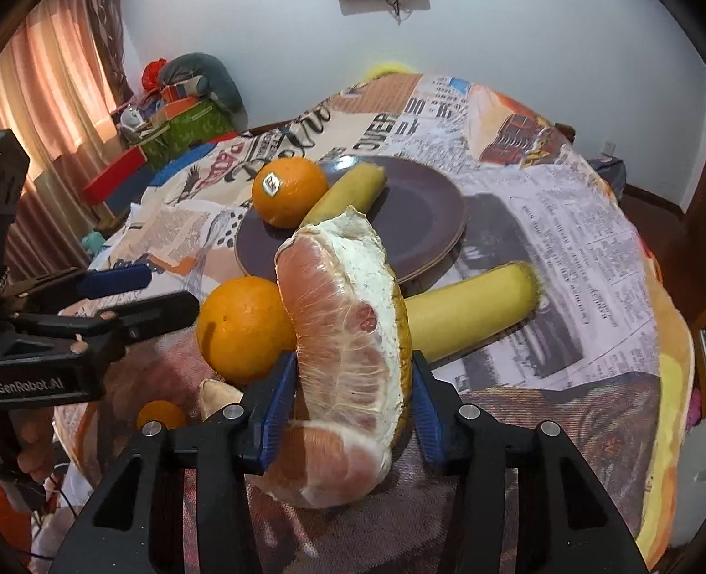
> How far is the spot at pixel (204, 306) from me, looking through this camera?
14.7 cm
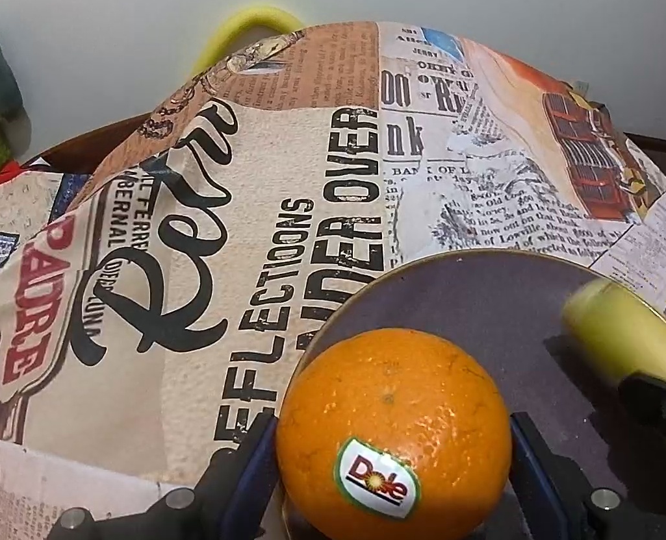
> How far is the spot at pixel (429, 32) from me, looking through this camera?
46.6 cm
